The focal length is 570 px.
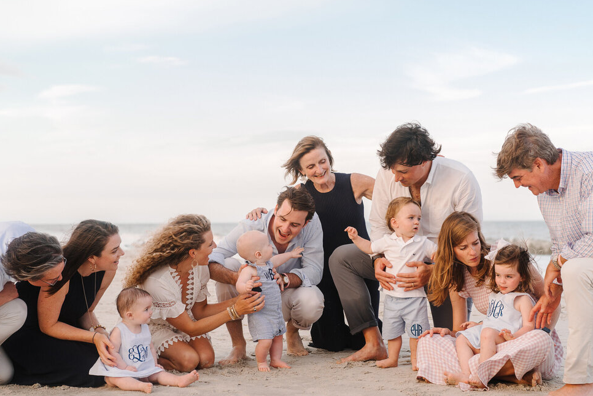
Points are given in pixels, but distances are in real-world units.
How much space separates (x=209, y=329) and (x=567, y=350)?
7.74ft

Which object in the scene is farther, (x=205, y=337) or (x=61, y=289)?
(x=205, y=337)

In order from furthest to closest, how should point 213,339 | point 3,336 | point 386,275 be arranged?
point 213,339
point 386,275
point 3,336

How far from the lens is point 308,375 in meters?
4.05

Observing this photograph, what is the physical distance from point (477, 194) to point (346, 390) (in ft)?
6.23

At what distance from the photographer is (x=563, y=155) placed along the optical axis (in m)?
3.51

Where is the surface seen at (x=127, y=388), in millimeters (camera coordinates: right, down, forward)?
(-1055, 1190, 3521)

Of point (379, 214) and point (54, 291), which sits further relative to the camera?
point (379, 214)

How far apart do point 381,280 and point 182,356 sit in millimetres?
1593

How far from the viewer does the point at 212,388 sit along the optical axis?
11.8 ft

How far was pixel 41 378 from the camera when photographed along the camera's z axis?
369 cm

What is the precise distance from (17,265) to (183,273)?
122cm

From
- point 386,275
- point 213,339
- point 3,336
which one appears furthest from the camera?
point 213,339

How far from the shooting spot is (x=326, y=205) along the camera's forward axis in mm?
5119

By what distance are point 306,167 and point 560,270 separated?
7.54 ft

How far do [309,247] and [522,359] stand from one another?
1916mm

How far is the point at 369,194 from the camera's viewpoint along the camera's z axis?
521cm

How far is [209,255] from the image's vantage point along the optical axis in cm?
445

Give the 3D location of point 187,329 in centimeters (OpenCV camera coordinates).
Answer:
(-80, 96, 412)

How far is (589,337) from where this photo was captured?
3.25 m

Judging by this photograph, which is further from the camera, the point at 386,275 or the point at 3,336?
the point at 386,275

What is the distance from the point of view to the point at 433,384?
3730mm

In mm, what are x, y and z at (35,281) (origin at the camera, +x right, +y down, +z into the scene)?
(-1586, 510, 3430)
